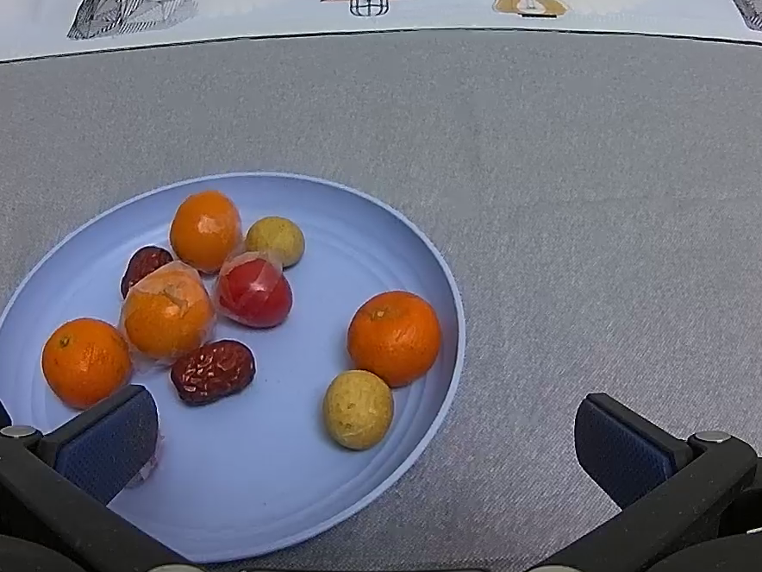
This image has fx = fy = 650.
Question: If the arm picks up the orange fruit located at (87, 364) and sets it down on the small round dull-yellow fruit located at (355, 399), is its sideways motion in the image rightward? Return JSON.
Answer: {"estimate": "yes"}

Question: Of the two sideways gaps around the orange fruit located at (87, 364), is the gap to the left border the smaller one? Return JSON.
Answer: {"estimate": "yes"}

